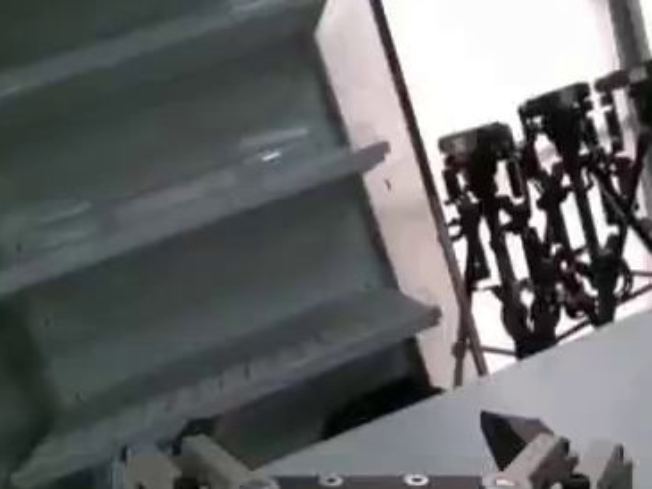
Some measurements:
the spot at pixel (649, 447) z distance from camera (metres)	0.472
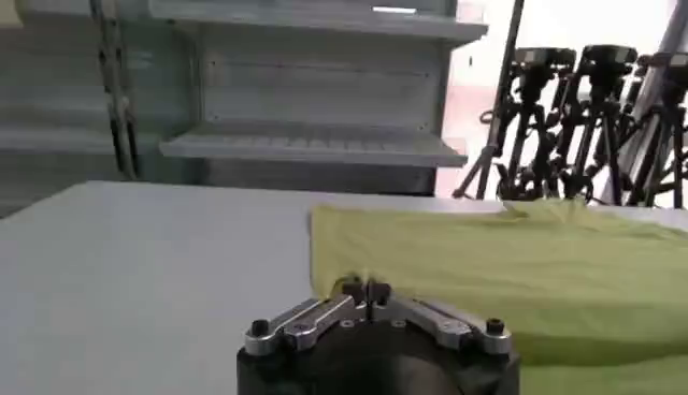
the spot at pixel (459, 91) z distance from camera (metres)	1.366
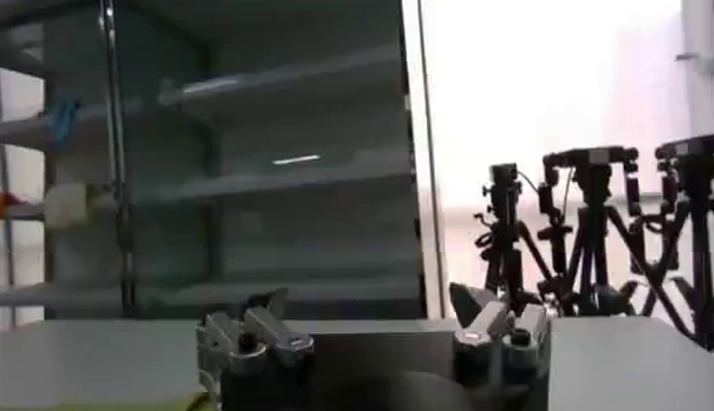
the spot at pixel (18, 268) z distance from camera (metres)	2.401
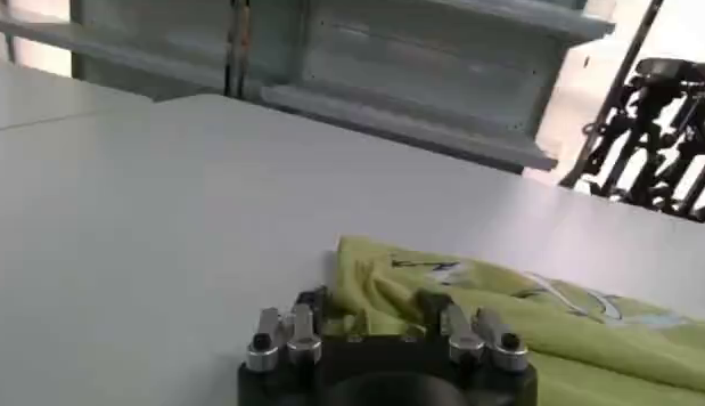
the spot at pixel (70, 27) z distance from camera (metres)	1.202
